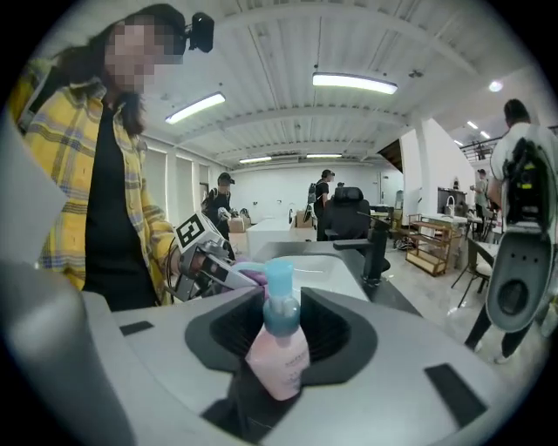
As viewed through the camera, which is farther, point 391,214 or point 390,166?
point 390,166

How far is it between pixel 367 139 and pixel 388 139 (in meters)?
0.846

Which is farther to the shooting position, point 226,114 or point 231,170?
point 231,170

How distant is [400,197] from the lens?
3310mm

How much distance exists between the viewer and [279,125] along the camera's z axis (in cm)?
279.7

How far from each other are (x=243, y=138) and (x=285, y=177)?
6.694ft

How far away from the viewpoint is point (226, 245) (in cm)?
25.6

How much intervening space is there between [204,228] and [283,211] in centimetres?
487.6

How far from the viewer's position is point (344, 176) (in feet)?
14.581

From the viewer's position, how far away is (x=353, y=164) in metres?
4.249

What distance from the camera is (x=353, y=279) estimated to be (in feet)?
1.188

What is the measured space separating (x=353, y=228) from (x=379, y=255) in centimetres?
112.0

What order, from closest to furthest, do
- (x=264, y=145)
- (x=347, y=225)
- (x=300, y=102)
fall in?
(x=347, y=225) → (x=300, y=102) → (x=264, y=145)

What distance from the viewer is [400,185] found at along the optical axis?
4.015 m

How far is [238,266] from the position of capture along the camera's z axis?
203 millimetres

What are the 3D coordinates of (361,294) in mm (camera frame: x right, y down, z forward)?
(207, 188, 290)

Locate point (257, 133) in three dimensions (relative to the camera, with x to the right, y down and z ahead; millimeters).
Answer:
(-664, -2407, 3105)

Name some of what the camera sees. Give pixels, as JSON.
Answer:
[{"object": "soap dispenser", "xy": [281, 353]}]
